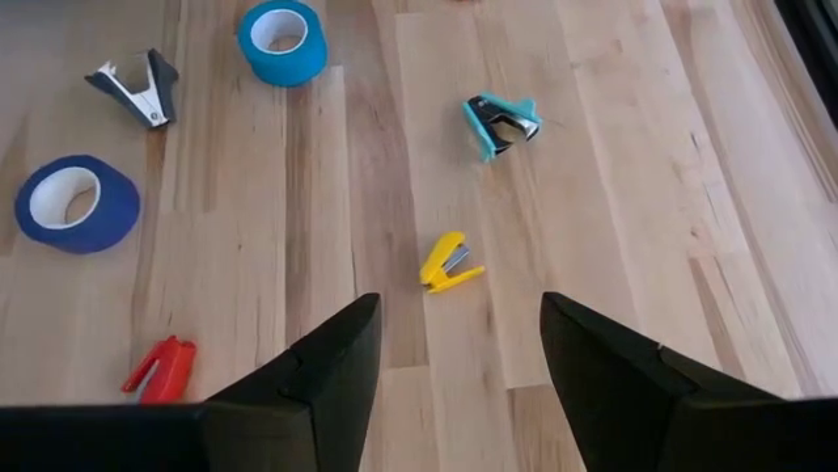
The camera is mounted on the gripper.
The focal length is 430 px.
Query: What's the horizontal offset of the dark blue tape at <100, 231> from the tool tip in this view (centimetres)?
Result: 22.2cm to the left or so.
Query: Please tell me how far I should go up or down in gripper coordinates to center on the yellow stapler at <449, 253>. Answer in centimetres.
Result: Move the gripper 4.8cm down.
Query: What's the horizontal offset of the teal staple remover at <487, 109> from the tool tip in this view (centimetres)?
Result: 3.2cm to the right or so.
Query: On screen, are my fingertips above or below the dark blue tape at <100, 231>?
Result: In the photo, the fingertips are below the dark blue tape at <100, 231>.
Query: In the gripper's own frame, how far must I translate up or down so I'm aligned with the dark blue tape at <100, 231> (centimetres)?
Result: You'd move 3.6cm down.
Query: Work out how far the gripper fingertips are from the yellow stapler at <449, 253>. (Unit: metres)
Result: 0.158m from the fingertips.
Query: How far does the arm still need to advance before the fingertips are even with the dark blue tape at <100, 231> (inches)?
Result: 6.2in.
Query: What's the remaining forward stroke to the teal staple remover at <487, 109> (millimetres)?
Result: Approx. 221mm.
